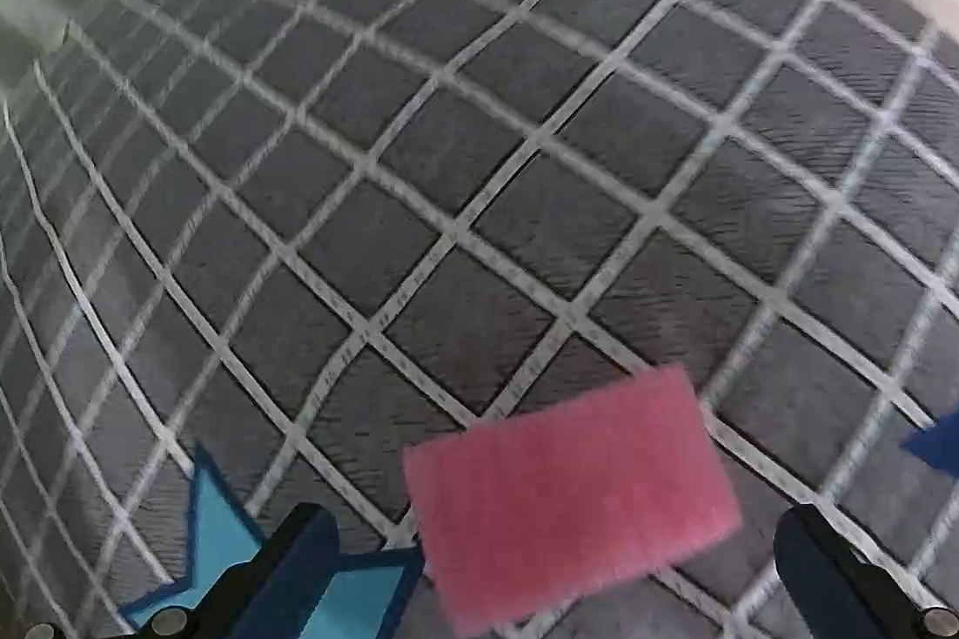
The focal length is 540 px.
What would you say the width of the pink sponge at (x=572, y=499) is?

1.7 in

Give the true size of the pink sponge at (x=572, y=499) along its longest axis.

2.7 in

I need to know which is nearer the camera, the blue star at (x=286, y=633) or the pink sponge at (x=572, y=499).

The blue star

